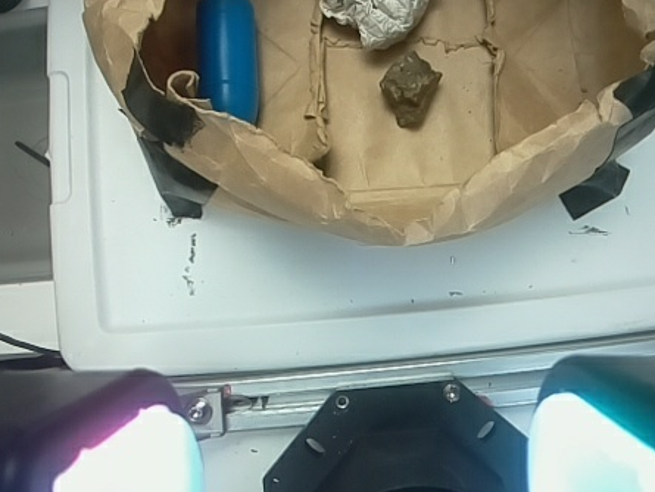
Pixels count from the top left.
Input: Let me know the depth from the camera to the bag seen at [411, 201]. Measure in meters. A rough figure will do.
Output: Around 0.28 m
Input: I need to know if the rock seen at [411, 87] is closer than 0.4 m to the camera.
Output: Yes
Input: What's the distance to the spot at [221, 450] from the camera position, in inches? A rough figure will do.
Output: Around 11 in
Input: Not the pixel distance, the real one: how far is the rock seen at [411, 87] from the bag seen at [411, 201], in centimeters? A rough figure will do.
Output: Around 6 cm
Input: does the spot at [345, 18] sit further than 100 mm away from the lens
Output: Yes
